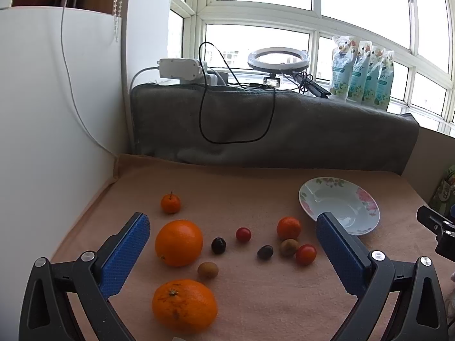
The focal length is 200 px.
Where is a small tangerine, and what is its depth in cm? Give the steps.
Location: (170, 203)
Edges: (166, 194), (175, 213)
Apparent size = √((175 - 166)² + (213 - 194)²) = 21 px
Real size ≈ 3.8 cm
Distance from the camera = focal length · real size / apparent size = 200 · 3.8 / 21 = 36.2 cm
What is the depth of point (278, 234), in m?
0.300
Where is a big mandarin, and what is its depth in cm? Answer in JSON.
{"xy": [185, 305], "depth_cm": 15.3}
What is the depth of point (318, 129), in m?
0.422
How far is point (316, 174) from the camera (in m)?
0.464
